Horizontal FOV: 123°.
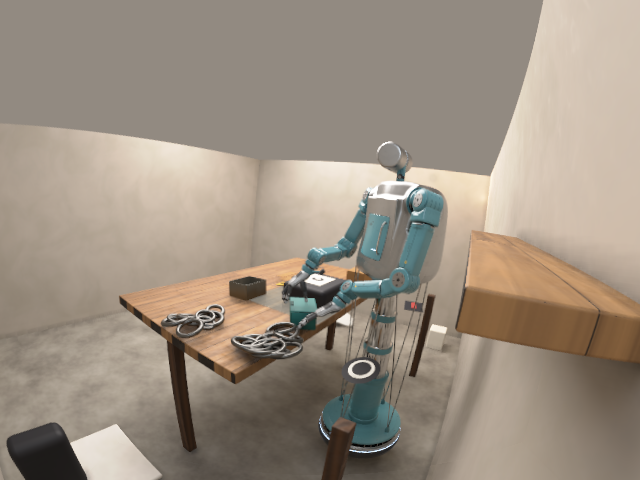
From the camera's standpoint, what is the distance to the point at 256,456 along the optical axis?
4.405ft

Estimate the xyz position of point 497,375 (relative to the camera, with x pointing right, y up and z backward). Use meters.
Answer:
(0.437, -0.334, -0.595)

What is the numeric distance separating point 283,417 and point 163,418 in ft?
2.581

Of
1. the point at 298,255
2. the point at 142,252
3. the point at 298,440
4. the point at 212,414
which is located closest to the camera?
the point at 298,440

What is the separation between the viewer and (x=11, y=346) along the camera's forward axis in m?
1.489

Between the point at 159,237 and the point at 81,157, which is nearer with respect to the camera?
the point at 81,157

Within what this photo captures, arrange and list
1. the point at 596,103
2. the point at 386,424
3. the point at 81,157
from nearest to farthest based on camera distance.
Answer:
1. the point at 596,103
2. the point at 386,424
3. the point at 81,157

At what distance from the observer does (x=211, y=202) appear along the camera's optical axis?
12.255ft

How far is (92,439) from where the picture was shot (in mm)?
1063

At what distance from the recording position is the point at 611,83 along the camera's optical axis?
0.170 m

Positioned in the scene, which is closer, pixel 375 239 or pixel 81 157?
pixel 375 239

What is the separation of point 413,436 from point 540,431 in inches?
69.02

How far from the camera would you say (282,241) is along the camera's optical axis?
4.300 m

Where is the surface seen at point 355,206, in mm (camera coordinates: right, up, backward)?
(444, 419, -3711)

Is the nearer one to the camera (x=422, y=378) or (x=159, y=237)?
(x=422, y=378)

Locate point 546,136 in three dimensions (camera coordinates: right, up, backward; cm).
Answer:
(47.7, 21.8, -47.8)

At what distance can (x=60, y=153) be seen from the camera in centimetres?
191.8

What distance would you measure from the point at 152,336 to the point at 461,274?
10.869ft

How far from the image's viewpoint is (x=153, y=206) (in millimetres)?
2977

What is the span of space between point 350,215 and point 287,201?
3.245ft

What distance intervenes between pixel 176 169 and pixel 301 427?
116.69 inches

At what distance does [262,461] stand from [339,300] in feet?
3.419

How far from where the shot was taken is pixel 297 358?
8.272ft
